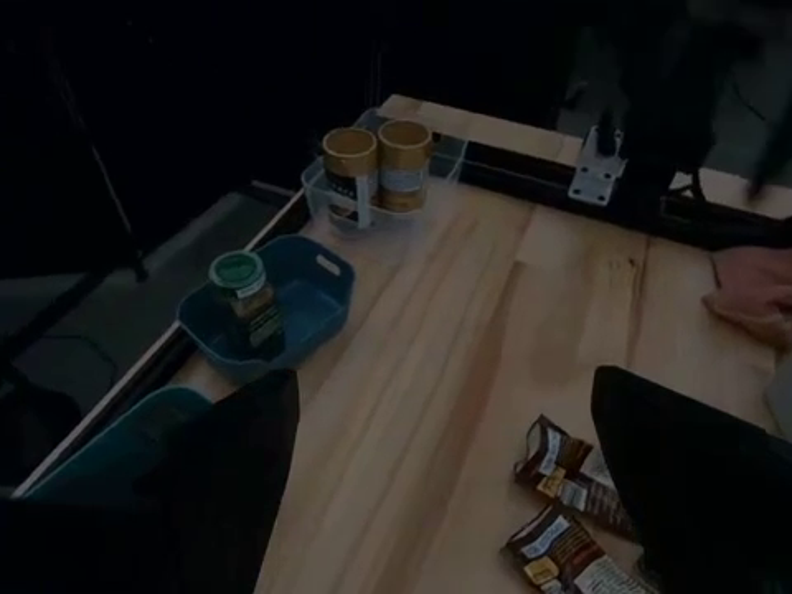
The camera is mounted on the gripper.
Query: Is the green-lidded jar on the left or right of the gripper as seen in the photo?
Result: Left
Query: Tell me how much farther the gripper must advance to line up with the green-lidded jar.
Result: 33.2 cm
